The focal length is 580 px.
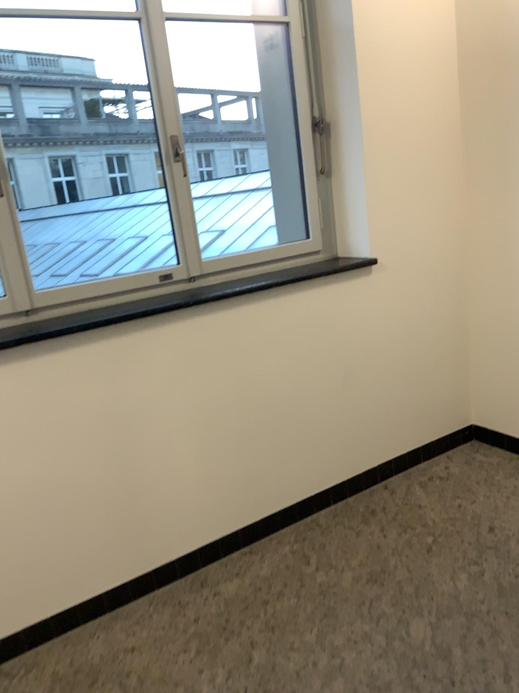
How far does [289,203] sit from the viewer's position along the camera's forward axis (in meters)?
2.69

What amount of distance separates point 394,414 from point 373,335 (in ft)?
1.44

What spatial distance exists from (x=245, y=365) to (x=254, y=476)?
49 cm

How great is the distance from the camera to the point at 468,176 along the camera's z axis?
281 centimetres

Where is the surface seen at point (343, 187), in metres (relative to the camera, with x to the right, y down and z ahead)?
(0.38, -0.68, 2.58)

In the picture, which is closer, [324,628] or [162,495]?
[324,628]

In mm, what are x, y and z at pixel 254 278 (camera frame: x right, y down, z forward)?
(-18, -256, 2461)

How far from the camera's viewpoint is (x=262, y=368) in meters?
2.38

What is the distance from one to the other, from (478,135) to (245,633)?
7.66 feet

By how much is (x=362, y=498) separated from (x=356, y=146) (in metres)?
1.60

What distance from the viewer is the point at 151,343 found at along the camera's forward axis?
2109mm

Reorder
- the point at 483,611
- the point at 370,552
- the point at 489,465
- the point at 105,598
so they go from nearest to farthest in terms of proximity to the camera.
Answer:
the point at 483,611
the point at 105,598
the point at 370,552
the point at 489,465

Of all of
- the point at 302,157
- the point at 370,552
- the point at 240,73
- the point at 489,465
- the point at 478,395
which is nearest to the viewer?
the point at 370,552

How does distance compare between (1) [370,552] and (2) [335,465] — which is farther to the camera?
(2) [335,465]

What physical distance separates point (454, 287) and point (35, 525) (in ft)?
7.24

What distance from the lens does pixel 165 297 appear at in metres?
2.20

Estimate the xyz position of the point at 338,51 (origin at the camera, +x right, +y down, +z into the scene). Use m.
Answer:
(0.34, -1.21, 2.42)

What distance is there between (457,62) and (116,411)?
222 centimetres

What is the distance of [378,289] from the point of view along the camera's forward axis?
105 inches

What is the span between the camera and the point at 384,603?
6.64 ft

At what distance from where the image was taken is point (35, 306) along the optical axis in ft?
6.80

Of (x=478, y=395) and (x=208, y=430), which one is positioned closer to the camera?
(x=208, y=430)

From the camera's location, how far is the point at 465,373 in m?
3.09
